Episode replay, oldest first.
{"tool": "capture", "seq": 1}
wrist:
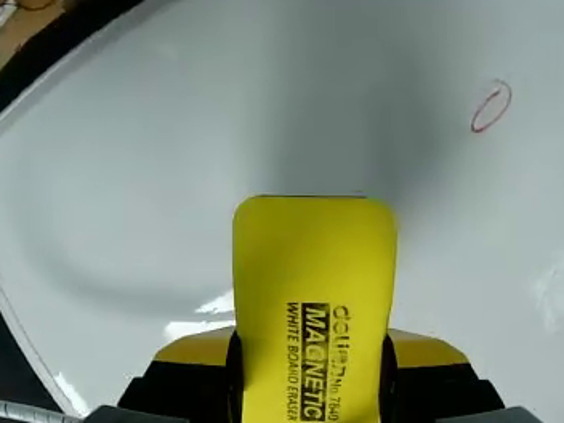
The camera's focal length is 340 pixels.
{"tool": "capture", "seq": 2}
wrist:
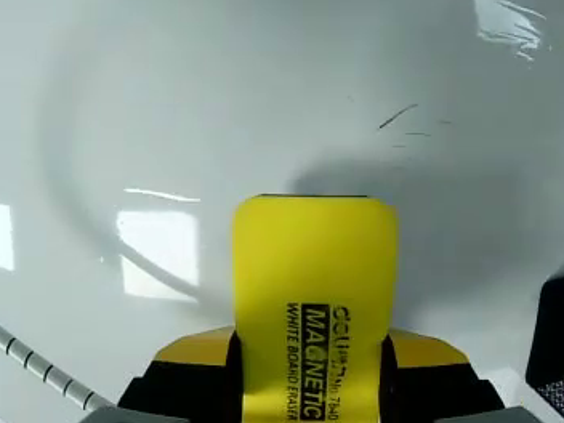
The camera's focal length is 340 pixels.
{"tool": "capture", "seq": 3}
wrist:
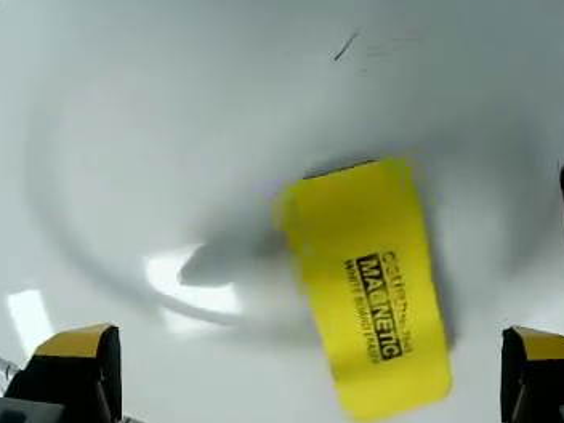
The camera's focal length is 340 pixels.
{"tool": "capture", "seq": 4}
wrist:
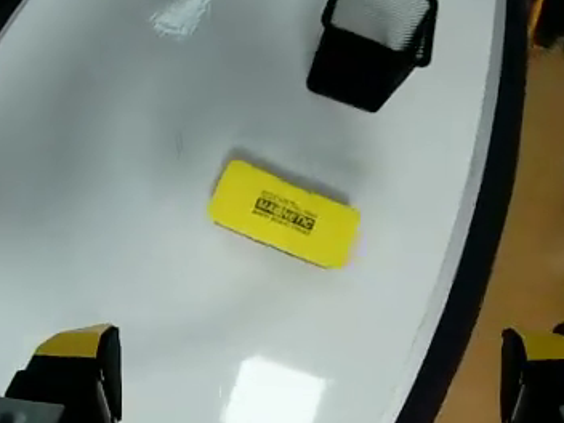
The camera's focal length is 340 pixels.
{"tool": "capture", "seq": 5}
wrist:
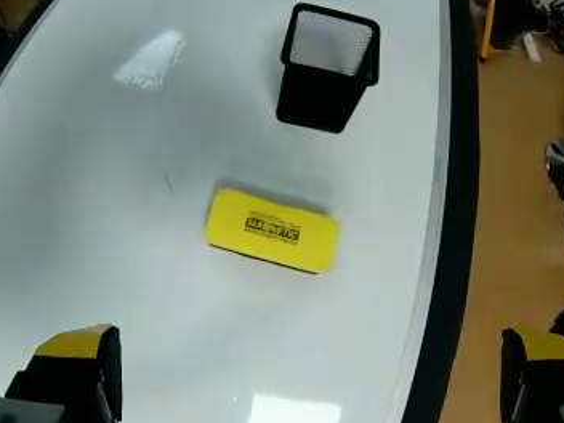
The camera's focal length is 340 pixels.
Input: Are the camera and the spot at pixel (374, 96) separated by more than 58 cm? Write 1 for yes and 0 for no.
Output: 0
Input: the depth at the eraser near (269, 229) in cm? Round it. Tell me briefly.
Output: The depth is 28 cm.
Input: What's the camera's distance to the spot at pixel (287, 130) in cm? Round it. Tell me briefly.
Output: The camera is 33 cm from the spot at pixel (287, 130).
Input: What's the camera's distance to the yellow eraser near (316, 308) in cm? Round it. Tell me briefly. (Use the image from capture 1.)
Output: Somewhere near 9 cm.
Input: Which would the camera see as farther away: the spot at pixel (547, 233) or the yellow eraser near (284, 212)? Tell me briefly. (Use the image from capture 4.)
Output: My answer is the spot at pixel (547, 233).
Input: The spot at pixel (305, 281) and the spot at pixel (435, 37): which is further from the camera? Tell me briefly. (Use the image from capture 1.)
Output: The more distant is the spot at pixel (435, 37).
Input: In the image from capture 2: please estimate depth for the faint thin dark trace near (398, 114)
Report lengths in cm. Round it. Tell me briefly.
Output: I'd estimate 14 cm.
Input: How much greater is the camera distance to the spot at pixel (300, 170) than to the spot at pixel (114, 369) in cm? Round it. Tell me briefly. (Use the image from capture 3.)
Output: Something like 6 cm.
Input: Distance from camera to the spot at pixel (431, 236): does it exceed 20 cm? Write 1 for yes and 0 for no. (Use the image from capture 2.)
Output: 0
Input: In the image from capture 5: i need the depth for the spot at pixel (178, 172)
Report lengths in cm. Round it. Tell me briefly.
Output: I'd say 31 cm.
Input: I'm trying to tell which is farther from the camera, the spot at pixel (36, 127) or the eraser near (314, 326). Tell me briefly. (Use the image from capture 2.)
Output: That would be the spot at pixel (36, 127).
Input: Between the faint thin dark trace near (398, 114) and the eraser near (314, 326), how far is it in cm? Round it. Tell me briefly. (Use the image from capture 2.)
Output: Roughly 10 cm.
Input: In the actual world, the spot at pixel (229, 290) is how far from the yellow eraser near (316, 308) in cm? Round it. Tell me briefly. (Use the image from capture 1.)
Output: Roughly 11 cm.
